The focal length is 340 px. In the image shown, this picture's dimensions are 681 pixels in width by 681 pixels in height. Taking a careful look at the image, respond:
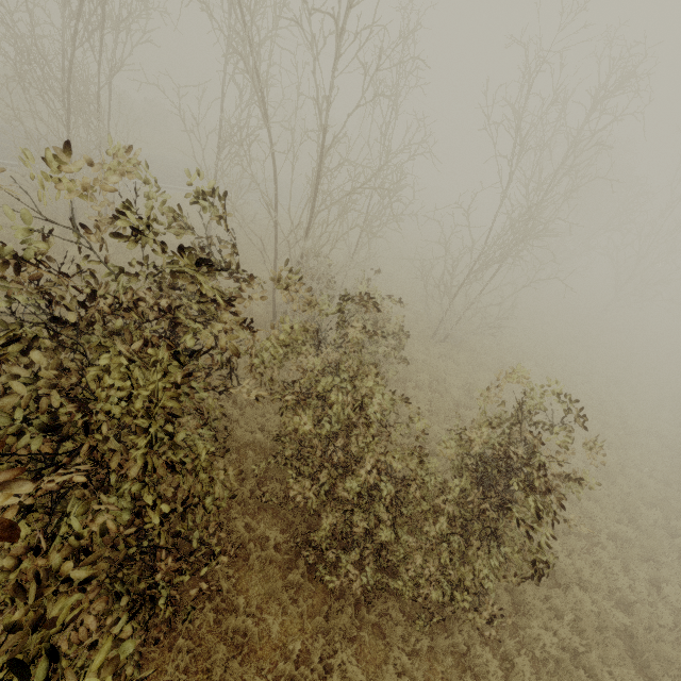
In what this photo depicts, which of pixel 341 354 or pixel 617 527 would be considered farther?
pixel 617 527

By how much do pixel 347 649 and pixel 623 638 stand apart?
6771mm

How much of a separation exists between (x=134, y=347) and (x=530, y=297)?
2980cm

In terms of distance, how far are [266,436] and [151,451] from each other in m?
6.08

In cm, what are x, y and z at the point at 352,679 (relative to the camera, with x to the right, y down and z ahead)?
(19, 530, 532)

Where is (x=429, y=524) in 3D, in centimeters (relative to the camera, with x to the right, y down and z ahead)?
(145, 299, 555)

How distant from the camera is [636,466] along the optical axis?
43.2 ft

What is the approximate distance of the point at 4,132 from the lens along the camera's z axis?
12.3 meters

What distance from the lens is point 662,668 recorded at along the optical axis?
7051 millimetres

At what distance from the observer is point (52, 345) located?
277cm

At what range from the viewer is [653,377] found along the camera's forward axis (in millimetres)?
21172

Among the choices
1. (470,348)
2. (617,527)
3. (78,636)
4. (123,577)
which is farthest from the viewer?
(470,348)

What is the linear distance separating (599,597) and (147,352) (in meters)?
10.7

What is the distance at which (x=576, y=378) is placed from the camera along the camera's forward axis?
682 inches

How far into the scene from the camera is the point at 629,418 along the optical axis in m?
15.8

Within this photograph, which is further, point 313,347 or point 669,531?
point 669,531

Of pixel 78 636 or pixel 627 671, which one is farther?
pixel 627 671

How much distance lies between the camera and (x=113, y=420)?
2.90 m

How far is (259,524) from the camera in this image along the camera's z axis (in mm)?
7070

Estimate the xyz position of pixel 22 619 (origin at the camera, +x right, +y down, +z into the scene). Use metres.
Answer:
(-1.89, 1.66, 2.03)

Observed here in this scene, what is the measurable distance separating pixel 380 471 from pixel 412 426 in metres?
4.95

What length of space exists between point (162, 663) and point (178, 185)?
23.4 meters

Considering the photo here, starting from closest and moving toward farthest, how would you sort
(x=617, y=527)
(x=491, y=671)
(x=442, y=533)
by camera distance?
(x=442, y=533) < (x=491, y=671) < (x=617, y=527)
